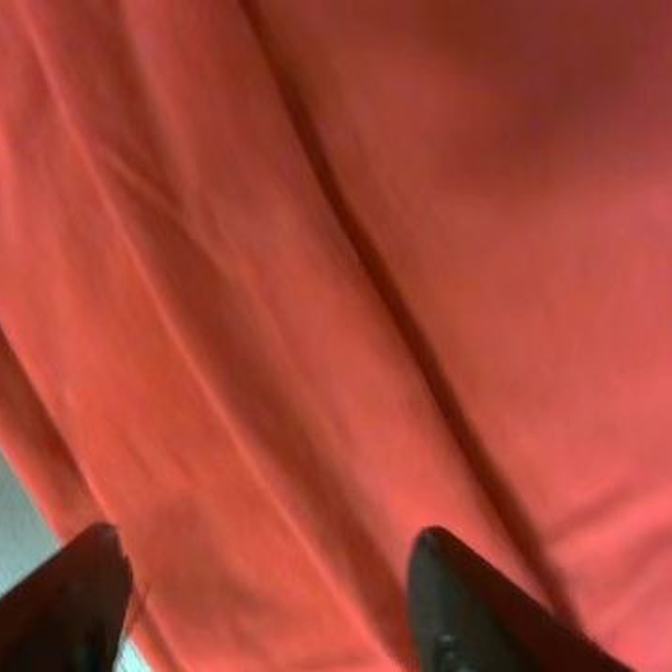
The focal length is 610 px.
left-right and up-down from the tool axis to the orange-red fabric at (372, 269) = Right 26mm and up 23mm.
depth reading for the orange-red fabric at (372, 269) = 152mm.
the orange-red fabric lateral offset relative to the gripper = Right 26mm.
